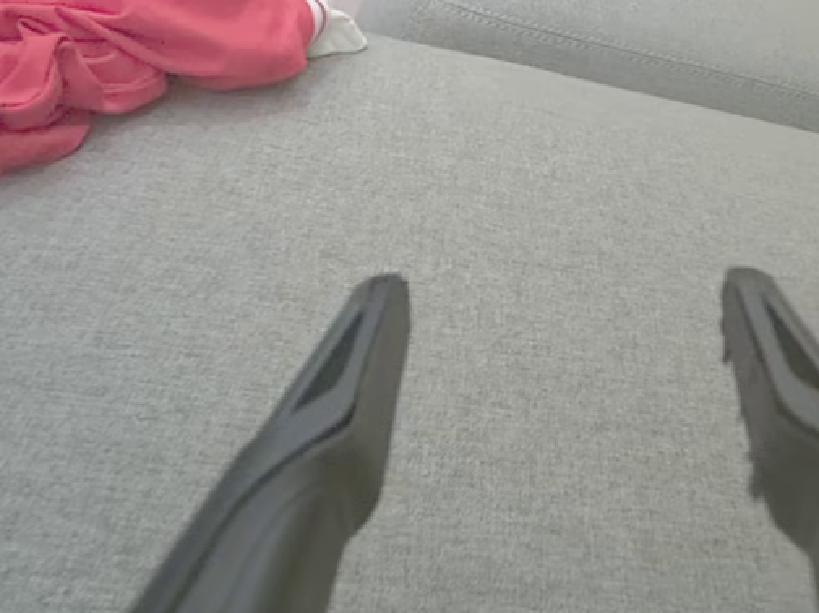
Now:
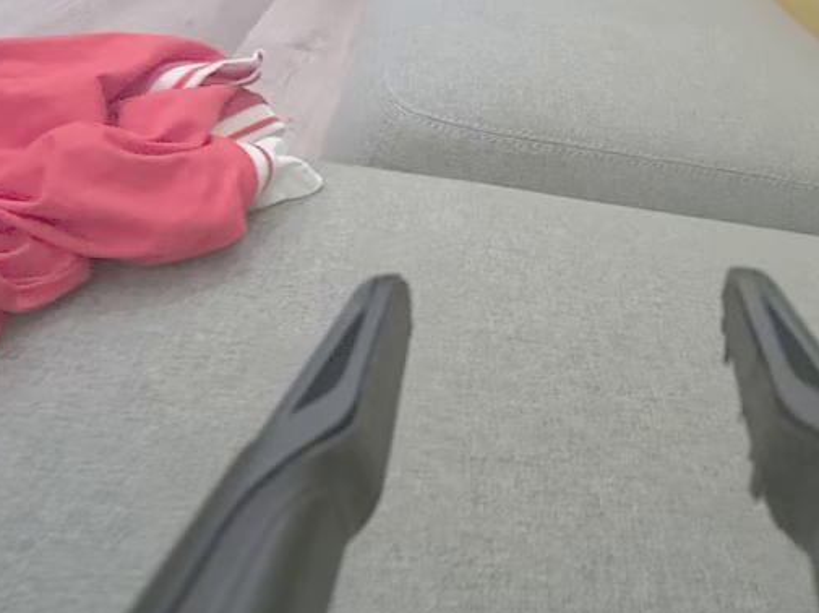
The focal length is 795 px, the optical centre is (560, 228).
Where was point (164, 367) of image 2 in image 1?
[237, 169]
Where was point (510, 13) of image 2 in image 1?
out of view
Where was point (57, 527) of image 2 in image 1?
[154, 279]
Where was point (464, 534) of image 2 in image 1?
[509, 315]
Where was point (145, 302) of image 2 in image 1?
[215, 118]
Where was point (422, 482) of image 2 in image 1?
[471, 274]
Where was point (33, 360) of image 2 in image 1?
[119, 154]
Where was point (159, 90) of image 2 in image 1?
out of view
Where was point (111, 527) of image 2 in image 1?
[201, 283]
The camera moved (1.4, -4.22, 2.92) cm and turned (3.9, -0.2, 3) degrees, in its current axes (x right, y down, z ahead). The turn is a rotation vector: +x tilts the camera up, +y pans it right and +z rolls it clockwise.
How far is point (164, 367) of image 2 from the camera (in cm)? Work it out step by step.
Match in image 1: (237, 169)
Lens distortion: small
With the camera's turn undone = (237, 169) rotated by (-3.9, 0.2, -3) degrees = (240, 240)
Parallax in y = 240 - 367 = -127 px
Pixels from centre = 240 - 228 = 12 px
Depth = (focal length * move down - pixels from centre * move ahead) / parallax = (795 * (-4.22) - 12 * 2.92) / (-127) = (-3354.9 - 35.04) / (-127) = -3389.94 / (-127) = 26.7 cm
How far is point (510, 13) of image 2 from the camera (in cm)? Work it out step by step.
Match in image 1: out of view, so can't triangulate
Depth ~ 74.1 cm
